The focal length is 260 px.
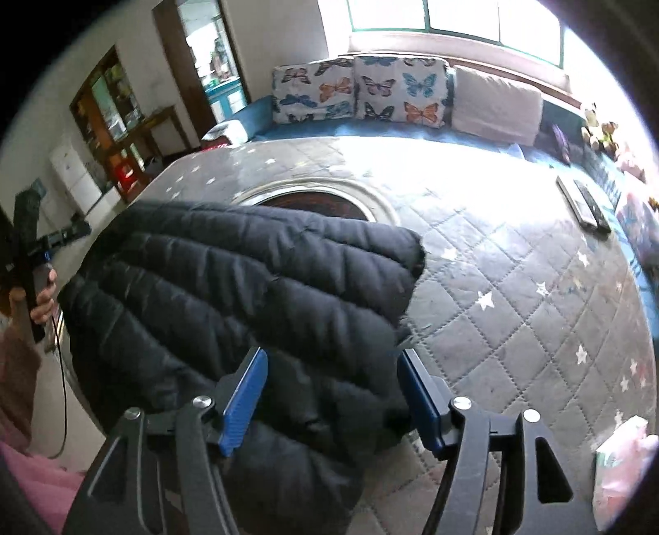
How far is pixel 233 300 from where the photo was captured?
0.181 metres

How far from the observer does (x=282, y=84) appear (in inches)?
56.22

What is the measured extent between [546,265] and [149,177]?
10.778 feet

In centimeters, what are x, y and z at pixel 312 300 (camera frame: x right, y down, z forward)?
(-1.1, 2.3, 17.0)

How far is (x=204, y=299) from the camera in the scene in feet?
0.608

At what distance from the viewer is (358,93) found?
137.2cm

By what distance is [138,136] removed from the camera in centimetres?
192.5

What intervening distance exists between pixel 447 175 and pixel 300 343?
38.5 centimetres

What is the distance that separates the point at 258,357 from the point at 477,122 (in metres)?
1.712

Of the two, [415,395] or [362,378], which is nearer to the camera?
[415,395]

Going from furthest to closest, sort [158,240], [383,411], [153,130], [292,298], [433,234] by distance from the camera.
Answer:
[153,130] → [433,234] → [158,240] → [292,298] → [383,411]

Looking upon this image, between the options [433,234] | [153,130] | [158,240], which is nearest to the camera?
[158,240]

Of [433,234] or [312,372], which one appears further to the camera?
[433,234]

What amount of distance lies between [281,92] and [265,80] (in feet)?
1.057

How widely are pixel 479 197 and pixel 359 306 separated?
0.317 meters

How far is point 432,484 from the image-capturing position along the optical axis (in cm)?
11.5

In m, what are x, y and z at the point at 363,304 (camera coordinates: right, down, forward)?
(0.022, 0.025, 0.165)

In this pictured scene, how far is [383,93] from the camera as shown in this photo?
1298 millimetres

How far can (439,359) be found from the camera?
0.199 m

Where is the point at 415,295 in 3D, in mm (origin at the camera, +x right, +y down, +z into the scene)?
(87, 28, 245)

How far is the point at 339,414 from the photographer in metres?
0.131

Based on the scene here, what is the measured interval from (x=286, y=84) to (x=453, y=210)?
5.574 feet

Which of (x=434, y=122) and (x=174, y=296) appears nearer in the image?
(x=174, y=296)
